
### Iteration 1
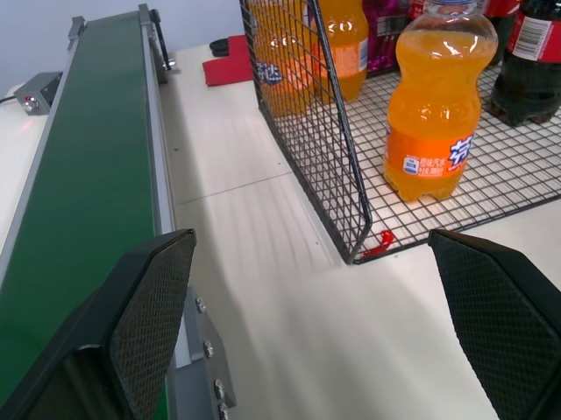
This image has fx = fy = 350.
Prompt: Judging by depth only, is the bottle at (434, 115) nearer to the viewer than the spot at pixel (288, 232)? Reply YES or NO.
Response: YES


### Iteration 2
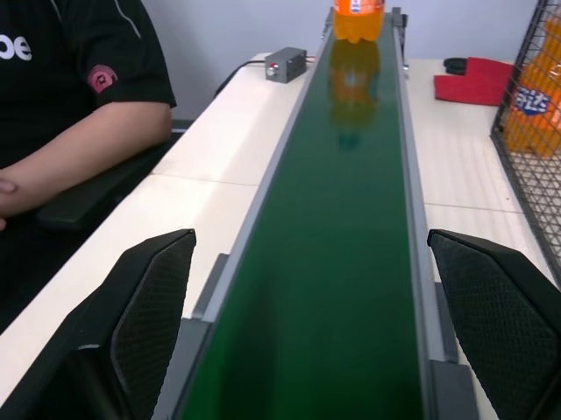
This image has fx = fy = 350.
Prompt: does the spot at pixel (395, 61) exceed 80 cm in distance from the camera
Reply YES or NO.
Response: NO

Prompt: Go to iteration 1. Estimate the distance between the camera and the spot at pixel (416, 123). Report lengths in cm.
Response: 24 cm

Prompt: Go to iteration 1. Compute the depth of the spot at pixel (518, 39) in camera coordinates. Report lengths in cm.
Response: 30 cm

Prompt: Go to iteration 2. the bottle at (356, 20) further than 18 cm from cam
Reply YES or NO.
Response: YES

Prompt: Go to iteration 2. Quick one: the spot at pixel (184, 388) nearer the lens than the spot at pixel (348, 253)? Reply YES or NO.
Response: YES

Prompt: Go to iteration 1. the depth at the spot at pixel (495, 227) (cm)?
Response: 26 cm

